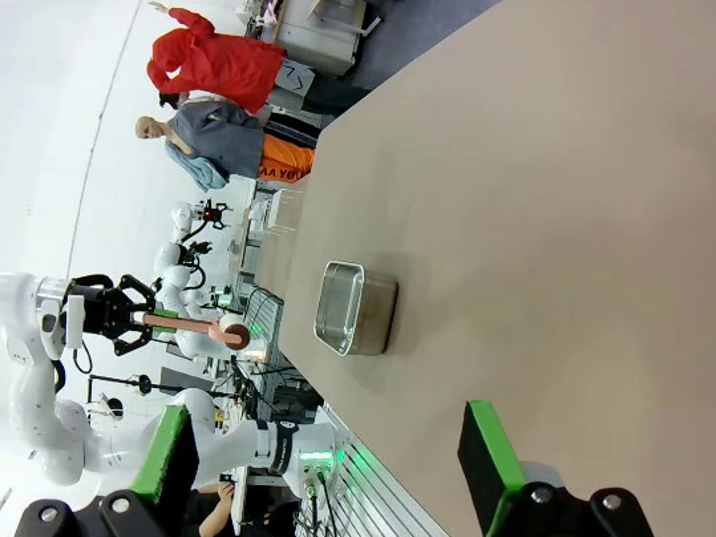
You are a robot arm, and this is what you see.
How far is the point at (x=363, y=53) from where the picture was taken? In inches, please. 161.8 inches.
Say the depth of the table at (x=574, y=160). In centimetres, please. 37.8 centimetres.
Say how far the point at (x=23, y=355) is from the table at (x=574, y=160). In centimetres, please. 83.8 centimetres.
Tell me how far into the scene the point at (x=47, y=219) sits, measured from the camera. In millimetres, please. 3725 millimetres.
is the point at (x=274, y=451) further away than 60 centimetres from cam Yes.
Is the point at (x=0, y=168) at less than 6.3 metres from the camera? Yes.
